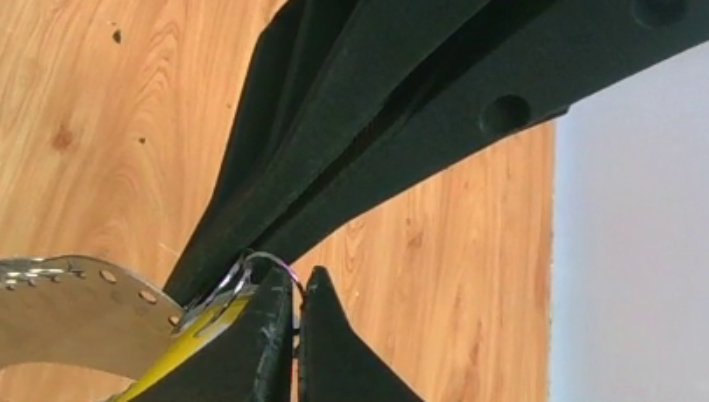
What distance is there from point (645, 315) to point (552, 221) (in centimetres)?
15.6

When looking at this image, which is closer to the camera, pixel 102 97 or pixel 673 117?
pixel 102 97

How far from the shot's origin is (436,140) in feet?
0.475

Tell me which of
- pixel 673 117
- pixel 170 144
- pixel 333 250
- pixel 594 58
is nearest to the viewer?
pixel 594 58

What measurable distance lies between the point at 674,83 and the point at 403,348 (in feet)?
1.604

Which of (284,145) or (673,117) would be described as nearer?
(284,145)

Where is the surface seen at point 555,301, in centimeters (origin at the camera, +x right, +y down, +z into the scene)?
(23.4, 11.7, 88.9)

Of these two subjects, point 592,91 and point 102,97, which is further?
point 102,97

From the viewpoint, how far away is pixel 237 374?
0.088m

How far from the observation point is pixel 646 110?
35.83 inches

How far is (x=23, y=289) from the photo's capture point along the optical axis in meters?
0.161

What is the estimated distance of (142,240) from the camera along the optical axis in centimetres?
49.9

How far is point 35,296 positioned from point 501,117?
0.105 m

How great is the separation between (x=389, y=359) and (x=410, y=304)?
0.058 meters

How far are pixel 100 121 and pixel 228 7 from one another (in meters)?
0.159

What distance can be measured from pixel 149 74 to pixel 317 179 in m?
0.410

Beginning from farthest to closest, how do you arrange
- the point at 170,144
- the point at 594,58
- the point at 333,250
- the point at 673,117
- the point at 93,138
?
the point at 673,117, the point at 333,250, the point at 170,144, the point at 93,138, the point at 594,58

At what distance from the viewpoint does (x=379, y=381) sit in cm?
8.7

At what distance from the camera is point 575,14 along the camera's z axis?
4.96 inches

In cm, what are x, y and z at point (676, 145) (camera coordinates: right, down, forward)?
(36.7, -6.3, 86.8)

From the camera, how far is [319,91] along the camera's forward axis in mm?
141

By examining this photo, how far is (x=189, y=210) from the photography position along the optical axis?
1.747 ft

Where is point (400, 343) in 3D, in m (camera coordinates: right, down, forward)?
(0.039, 0.125, 0.670)
